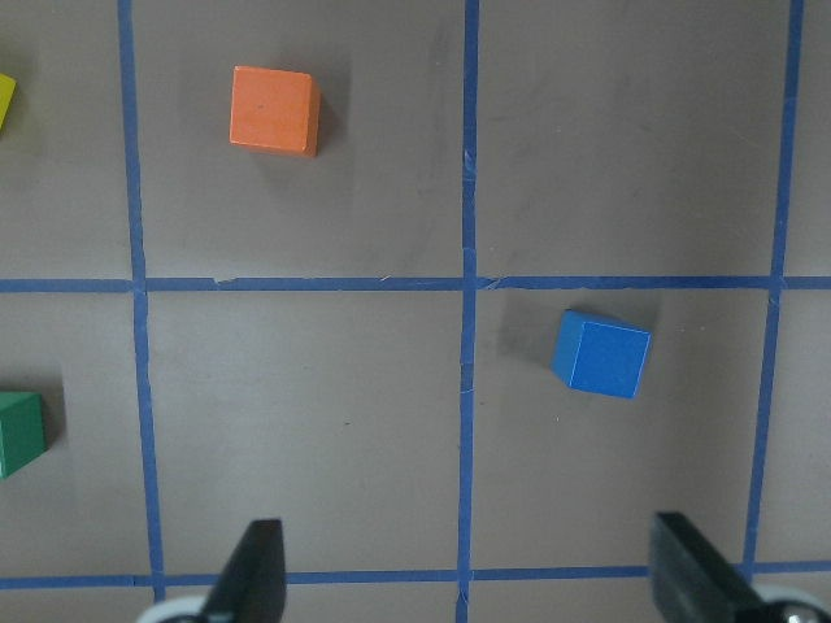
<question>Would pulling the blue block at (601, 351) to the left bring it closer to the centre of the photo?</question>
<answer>yes</answer>
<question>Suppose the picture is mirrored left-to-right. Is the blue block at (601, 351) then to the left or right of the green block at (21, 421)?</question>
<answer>left</answer>
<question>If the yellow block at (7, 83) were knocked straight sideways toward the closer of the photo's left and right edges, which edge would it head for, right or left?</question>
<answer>left</answer>
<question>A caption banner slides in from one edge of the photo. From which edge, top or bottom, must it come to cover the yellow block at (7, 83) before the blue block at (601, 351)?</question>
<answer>top</answer>
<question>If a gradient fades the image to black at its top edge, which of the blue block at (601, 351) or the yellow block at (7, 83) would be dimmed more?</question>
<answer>the yellow block</answer>
